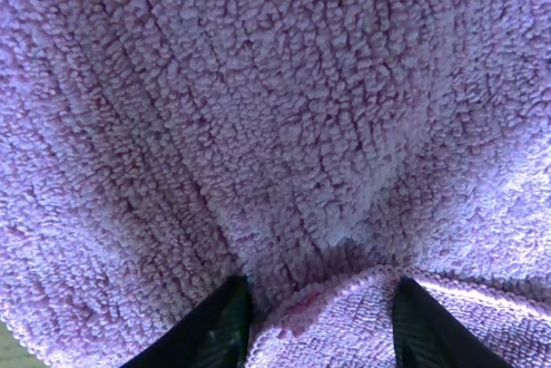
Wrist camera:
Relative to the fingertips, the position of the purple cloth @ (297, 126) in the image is higher.
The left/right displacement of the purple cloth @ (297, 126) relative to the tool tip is 3 millimeters to the left.
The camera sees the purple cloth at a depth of 72 millimeters.
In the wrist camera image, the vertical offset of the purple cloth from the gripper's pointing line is 48 millimeters up.
